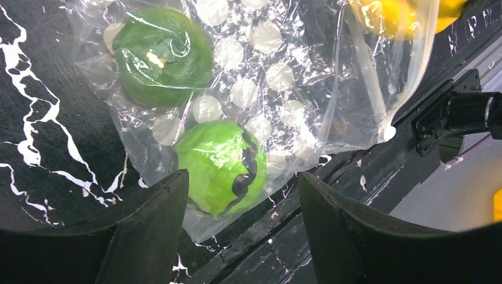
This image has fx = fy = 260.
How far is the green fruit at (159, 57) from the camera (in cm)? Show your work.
Physical size ~ 6.8 cm
Opposite edges: (119, 68), (210, 44)
Size in the image = sqrt((210 - 119)**2 + (68 - 44)**2) = 94 px
Depth = focal length * physical size / size in the image = 260 * 6.8 / 94 = 18.8 cm
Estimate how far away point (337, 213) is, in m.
0.084
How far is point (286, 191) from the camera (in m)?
0.312
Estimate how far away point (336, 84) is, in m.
0.310
